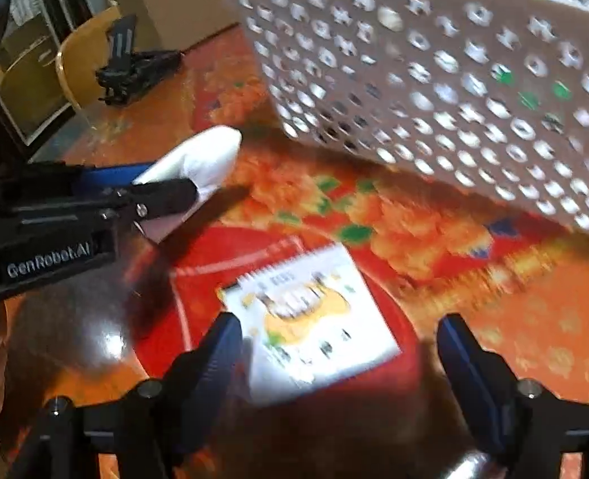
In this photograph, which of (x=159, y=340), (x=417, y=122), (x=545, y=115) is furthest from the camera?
(x=159, y=340)

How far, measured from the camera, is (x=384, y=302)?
0.518ft

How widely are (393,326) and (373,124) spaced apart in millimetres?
101

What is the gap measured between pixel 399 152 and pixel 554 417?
15.1cm

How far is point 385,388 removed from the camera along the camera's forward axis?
0.134 meters

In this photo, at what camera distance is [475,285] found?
0.150 meters

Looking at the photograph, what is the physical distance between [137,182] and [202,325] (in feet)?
0.269

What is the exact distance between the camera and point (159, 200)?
0.523 feet

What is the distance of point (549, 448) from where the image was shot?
4.8 centimetres

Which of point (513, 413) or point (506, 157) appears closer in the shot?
point (513, 413)

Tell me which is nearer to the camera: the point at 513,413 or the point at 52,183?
the point at 513,413

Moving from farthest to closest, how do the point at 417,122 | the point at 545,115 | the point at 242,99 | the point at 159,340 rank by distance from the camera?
the point at 242,99, the point at 159,340, the point at 417,122, the point at 545,115

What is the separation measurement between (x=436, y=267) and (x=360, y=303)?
0.044m

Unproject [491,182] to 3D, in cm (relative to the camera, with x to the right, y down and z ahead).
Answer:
(9.8, -2.8, 15.1)

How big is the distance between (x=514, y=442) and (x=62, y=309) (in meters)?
0.259

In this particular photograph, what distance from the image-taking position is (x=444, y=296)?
0.151 meters

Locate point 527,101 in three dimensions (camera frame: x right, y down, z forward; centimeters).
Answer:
(8.7, -5.2, 10.2)

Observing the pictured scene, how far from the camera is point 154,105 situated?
0.355 meters

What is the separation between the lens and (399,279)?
0.163 m

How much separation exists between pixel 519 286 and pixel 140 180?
0.661 feet

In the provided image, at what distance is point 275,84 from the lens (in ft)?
0.622

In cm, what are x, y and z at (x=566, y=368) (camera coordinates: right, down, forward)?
(11.9, 6.0, 11.2)
